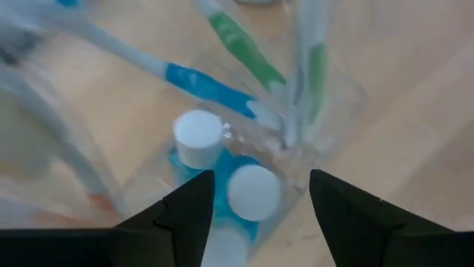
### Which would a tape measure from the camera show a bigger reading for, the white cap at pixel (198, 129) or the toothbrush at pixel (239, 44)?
the toothbrush

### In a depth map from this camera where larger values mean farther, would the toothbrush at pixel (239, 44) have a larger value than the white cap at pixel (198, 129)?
yes

